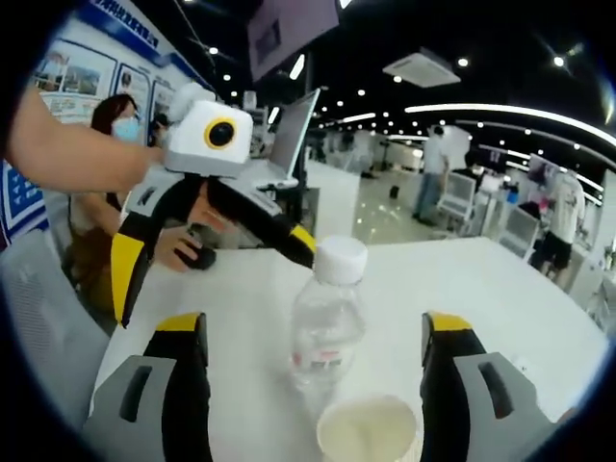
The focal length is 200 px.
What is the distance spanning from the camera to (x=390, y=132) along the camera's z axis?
4809mm

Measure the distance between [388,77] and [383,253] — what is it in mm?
4234

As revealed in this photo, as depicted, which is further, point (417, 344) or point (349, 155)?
point (349, 155)

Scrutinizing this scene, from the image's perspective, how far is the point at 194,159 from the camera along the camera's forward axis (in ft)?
0.458

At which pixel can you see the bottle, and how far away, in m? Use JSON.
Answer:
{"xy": [329, 322], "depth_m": 0.126}

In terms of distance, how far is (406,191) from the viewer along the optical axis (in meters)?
4.589

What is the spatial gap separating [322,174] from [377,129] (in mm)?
4055

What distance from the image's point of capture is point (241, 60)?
271.6 cm

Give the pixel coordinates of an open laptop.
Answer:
(292, 120)

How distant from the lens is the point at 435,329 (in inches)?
2.97

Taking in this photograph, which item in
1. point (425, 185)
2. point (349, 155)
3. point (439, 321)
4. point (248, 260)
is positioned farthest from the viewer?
point (349, 155)

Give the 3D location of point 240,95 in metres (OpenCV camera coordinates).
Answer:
(-1.665, -3.043, 3.818)

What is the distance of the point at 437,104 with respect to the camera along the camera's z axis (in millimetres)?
3332

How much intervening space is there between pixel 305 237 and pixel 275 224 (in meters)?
0.029

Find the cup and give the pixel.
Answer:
(368,428)

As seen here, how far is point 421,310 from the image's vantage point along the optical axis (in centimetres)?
30.1

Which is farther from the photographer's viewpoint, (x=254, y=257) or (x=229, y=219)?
(x=254, y=257)

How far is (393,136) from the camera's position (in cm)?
481.0

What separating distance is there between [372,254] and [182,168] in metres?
0.449

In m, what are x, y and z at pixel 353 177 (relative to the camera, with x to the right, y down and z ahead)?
(0.397, -0.470, 1.880)
